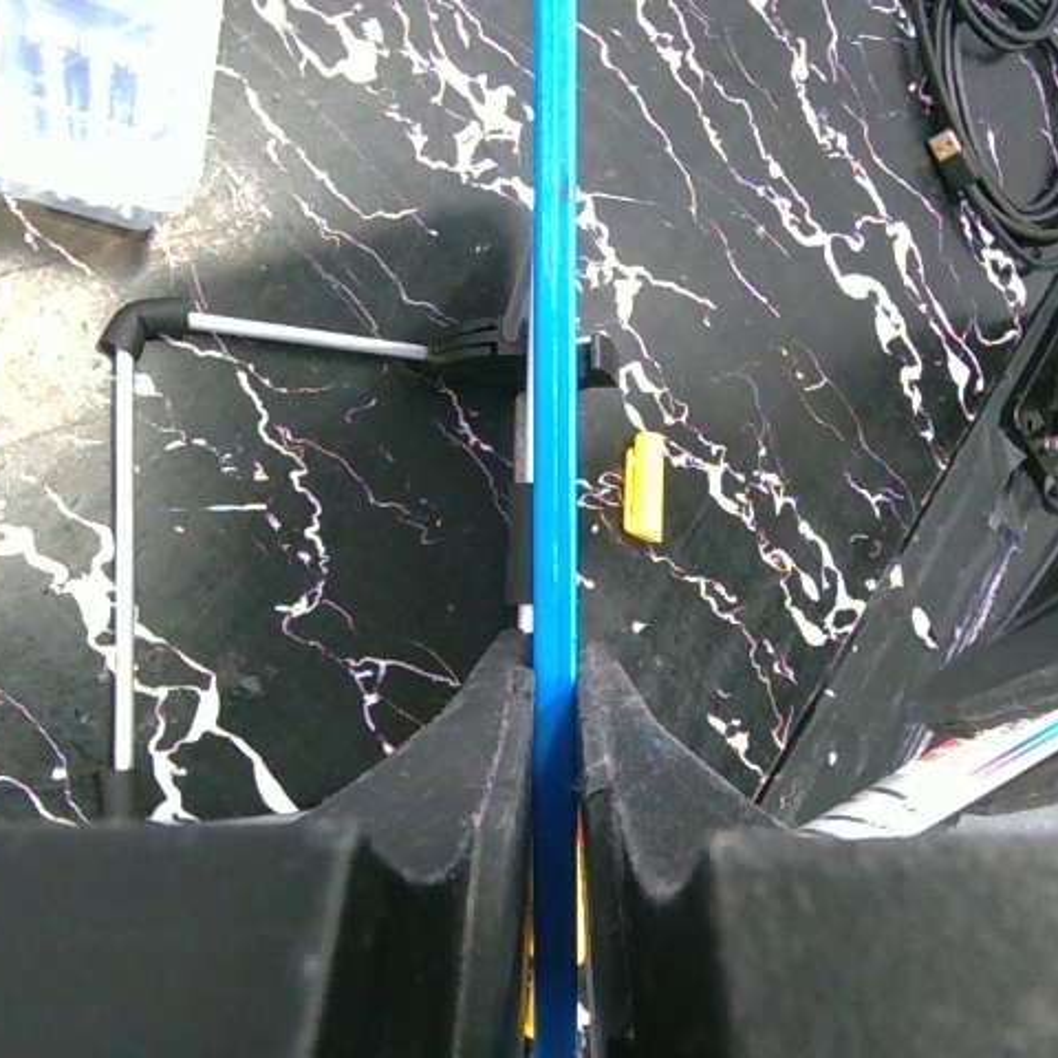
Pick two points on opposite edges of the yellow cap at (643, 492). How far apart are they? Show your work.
Real size: about 4.2 cm
Opposite edges: (642, 538), (645, 432)
Size in the image = sqrt((645 - 642)^2 + (538 - 432)^2) = 106 px
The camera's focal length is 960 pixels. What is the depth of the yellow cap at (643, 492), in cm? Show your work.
Depth = focal length * real size / size in the image = 960 * 4.2 / 106 = 38.0 cm
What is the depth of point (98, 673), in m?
0.27
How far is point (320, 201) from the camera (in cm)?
31.0
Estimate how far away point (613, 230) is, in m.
0.38
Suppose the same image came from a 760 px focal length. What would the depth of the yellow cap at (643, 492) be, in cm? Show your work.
Depth = focal length * real size / size in the image = 760 * 4.2 / 106 = 30.1 cm
